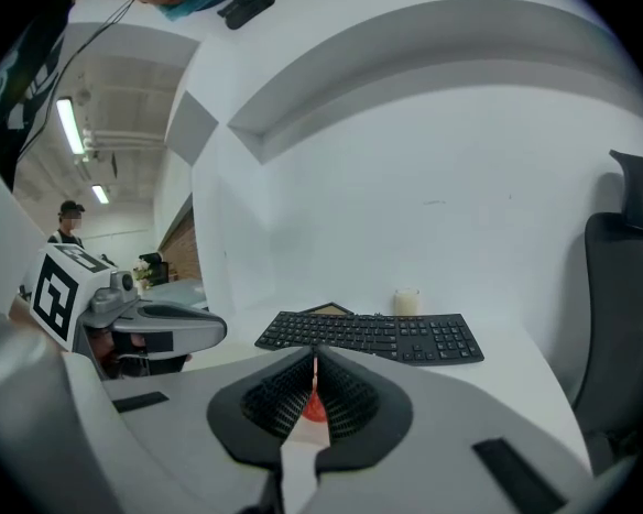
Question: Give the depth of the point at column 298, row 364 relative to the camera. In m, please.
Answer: The camera is 0.088m from the point at column 298, row 364.

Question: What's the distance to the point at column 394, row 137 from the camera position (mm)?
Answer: It's 361mm away.

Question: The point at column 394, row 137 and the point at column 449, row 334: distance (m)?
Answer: They're about 0.470m apart.

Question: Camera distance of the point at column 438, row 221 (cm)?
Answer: It's roughly 33.9cm from the lens.

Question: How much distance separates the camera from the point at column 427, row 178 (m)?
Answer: Roughly 0.338m from the viewpoint.

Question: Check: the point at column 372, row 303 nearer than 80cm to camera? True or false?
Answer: True

